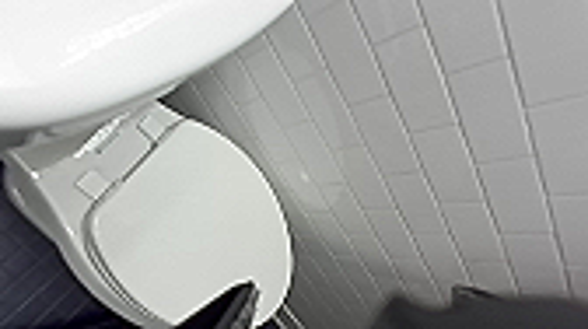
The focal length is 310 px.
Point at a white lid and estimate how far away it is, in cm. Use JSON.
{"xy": [187, 232], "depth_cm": 55.9}
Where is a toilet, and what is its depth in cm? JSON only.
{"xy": [145, 194], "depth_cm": 51.6}
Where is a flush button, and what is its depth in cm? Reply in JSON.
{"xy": [92, 183], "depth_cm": 48.6}
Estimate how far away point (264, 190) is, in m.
0.71
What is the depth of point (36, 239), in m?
0.78
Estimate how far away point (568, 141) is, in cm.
39.9
